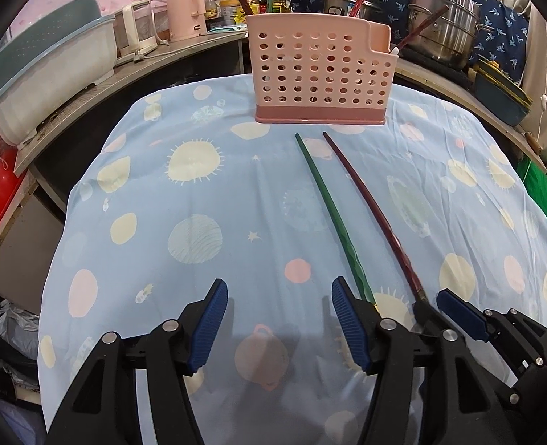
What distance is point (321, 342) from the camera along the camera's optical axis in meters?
0.128

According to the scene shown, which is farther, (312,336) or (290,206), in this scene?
(290,206)

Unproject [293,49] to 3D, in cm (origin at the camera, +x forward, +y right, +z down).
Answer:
(19.2, 2.1, -19.1)

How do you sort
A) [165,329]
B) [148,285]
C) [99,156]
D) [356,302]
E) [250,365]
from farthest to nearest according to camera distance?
1. [99,156]
2. [148,285]
3. [250,365]
4. [356,302]
5. [165,329]

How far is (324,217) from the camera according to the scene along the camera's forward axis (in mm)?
183

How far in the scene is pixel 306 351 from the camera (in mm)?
126

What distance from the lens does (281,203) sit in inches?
7.60

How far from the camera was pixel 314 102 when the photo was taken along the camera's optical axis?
9.73 inches

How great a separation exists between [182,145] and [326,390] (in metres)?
0.281

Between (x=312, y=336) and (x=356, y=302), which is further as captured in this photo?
(x=312, y=336)

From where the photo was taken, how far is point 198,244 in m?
0.172

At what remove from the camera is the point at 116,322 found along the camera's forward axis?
131 millimetres

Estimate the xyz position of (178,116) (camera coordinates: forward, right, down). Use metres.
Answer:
(0.295, -0.148, -0.164)

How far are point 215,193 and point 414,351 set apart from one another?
0.634ft

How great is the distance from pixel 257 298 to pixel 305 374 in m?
0.062

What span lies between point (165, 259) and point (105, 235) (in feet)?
0.276

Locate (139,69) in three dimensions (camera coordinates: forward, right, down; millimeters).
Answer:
(355, -311, -353)

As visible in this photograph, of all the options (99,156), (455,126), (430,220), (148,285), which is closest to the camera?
(148,285)

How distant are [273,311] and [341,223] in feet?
0.291

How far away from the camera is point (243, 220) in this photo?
18.5cm

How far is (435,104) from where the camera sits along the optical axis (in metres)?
0.291

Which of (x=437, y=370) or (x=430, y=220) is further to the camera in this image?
(x=430, y=220)

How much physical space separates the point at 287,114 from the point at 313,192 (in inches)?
5.12
